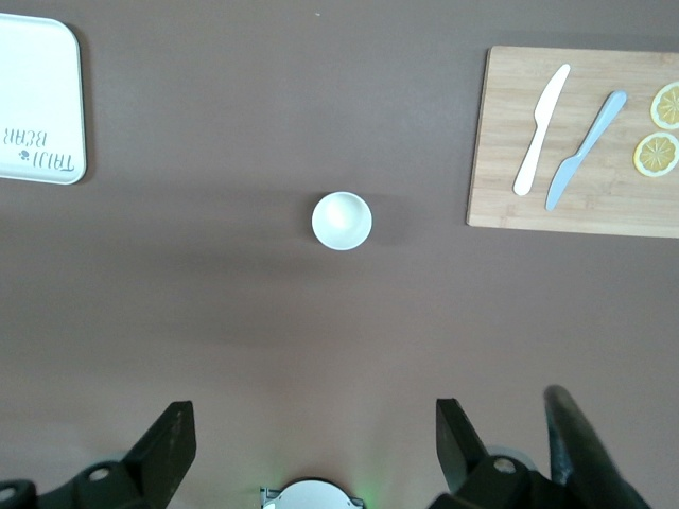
<question>How far into the scene is the spot at (606, 157), counting from the camera?</question>
<answer>56.6 centimeters</answer>
<question>What distance separates the spot at (532, 37) from the camera?</question>
<answer>53.7 centimeters</answer>
<question>Roughly how far is the spot at (5, 356) from the spot at (606, 157) in the actual scene?</question>
<answer>100.3 centimeters</answer>
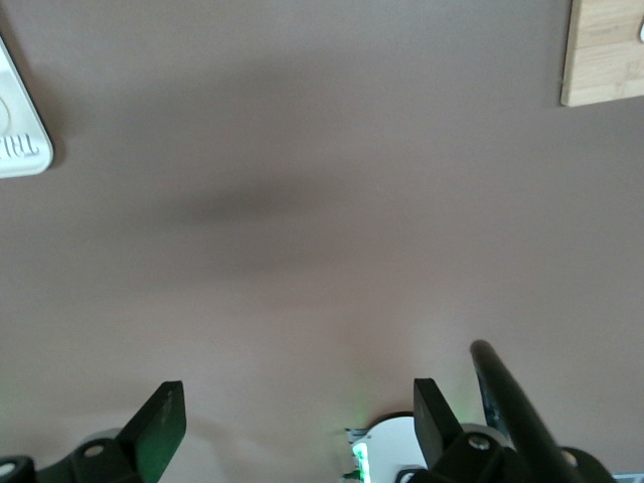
<question>How far into the scene is the spot at (91, 210), counting from the camera?</question>
<answer>48.7 centimeters</answer>
<question>What distance separates the spot at (228, 147) from the camera?</question>
<answer>44.3 centimeters</answer>
<question>Roughly how far is the spot at (228, 147) from the spot at (240, 221) in the actual scene?</question>
<answer>9.5 centimeters</answer>
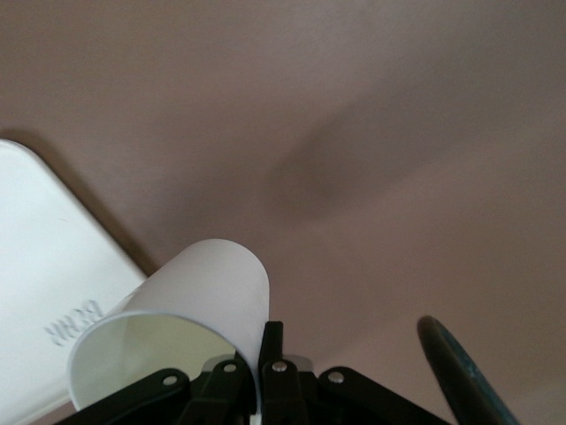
<question>How far into the scene is the spot at (223, 51), counting from the camera?</question>
<answer>23.6 centimeters</answer>
<question>What distance separates the spot at (50, 126) from the camera?</question>
<answer>25.3 centimeters</answer>
<question>Roughly how far is the spot at (75, 211) from the spot at (19, 247) in the actual scene?</question>
<answer>6.3 centimeters</answer>
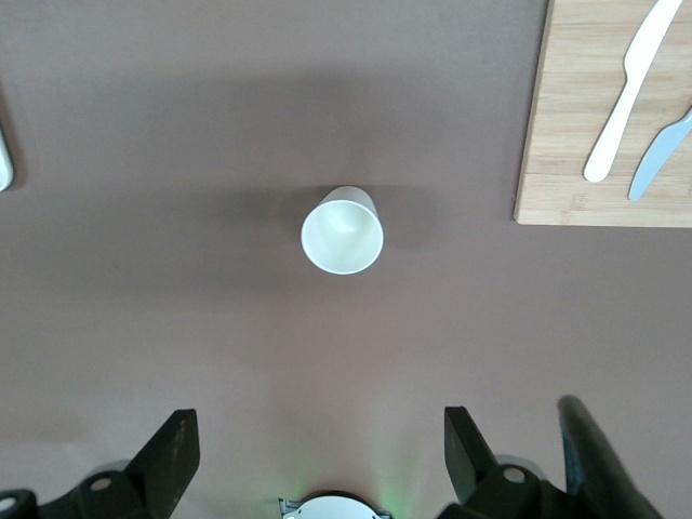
<question>How far into the scene is the spot at (503, 370), counting from the camera?</question>
<answer>54.6 centimeters</answer>
<question>What distance separates the spot at (675, 181) from the camera?</question>
<answer>41.5 centimeters</answer>
<question>Roughly how far is the spot at (503, 370) from the spot at (27, 340) in the actual scene?</question>
<answer>66.3 centimeters</answer>
